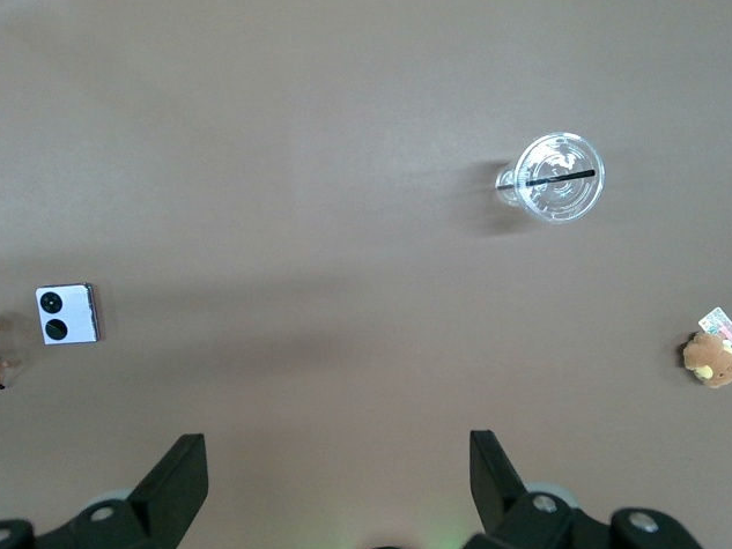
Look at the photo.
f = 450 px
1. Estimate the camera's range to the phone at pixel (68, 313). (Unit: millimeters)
That's 637 mm.
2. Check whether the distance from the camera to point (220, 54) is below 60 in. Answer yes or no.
yes
